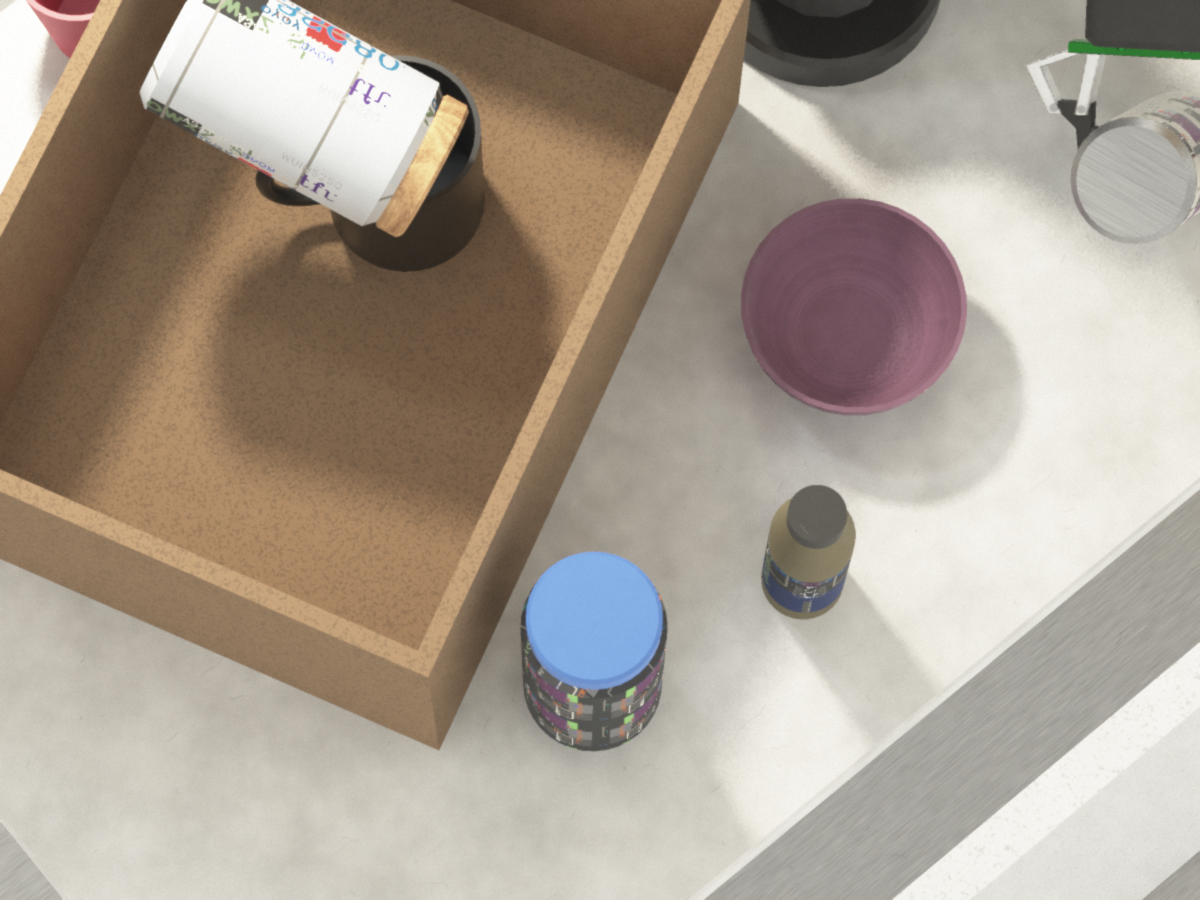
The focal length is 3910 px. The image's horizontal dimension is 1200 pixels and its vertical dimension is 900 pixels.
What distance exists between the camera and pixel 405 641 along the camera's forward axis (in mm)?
2071

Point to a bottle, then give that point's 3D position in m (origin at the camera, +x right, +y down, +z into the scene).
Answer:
(808, 553), at (0.105, 0.052, 1.976)

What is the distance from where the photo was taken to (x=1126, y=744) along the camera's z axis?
1.600 m

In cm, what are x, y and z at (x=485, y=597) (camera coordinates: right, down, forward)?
(-5.8, 7.5, 198.1)

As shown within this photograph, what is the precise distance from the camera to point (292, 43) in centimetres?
195.3

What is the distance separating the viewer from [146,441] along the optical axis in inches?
82.74

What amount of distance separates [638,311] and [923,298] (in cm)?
15.5

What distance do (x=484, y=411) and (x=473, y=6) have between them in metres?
0.234

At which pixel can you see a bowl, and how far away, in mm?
(853,306), 2125 mm

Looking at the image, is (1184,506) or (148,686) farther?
(1184,506)

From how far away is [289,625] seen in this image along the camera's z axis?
1921 millimetres

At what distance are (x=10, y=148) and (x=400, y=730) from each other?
39.6 centimetres

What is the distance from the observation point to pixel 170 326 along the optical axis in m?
2.120

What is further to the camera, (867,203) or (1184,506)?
(1184,506)

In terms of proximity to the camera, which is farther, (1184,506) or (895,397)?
(1184,506)

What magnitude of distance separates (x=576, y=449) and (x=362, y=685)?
7.77 inches

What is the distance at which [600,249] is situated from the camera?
213.5 centimetres

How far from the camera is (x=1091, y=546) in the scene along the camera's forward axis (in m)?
2.092

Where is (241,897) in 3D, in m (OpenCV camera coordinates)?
(-0.187, 0.233, 2.035)
